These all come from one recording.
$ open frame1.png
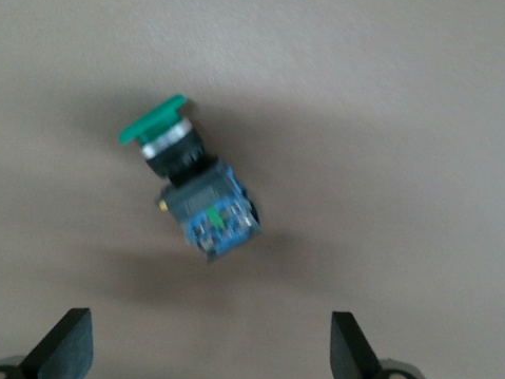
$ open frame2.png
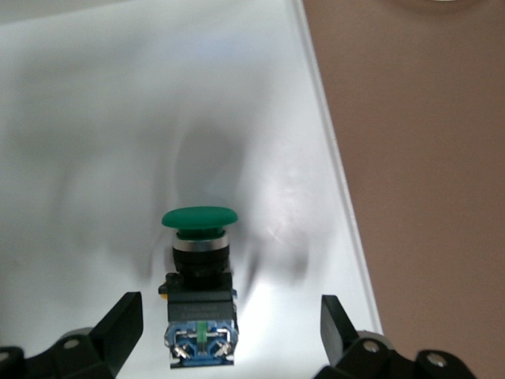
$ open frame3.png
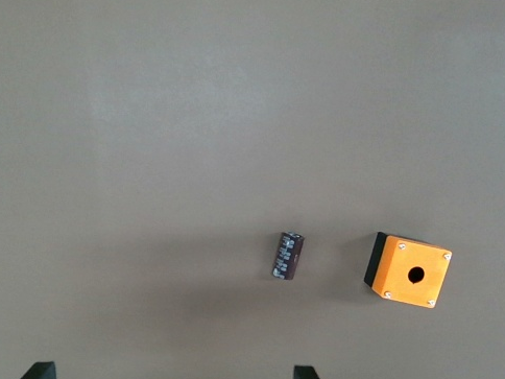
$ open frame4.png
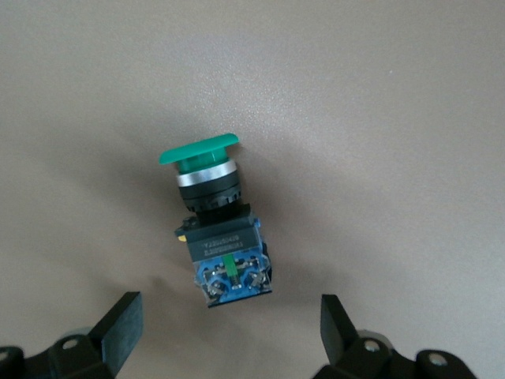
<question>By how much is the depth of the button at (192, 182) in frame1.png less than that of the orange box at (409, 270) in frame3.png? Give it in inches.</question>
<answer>12.3 inches.</answer>
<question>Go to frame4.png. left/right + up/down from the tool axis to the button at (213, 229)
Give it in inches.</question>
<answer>Left by 0.3 inches / up by 1.7 inches.</answer>
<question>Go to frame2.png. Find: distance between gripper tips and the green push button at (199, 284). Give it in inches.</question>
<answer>0.9 inches.</answer>
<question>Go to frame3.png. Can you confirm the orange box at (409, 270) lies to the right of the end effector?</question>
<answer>Yes.</answer>
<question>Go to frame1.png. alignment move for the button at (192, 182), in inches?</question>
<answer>Left by 0.5 inches / up by 2.0 inches.</answer>
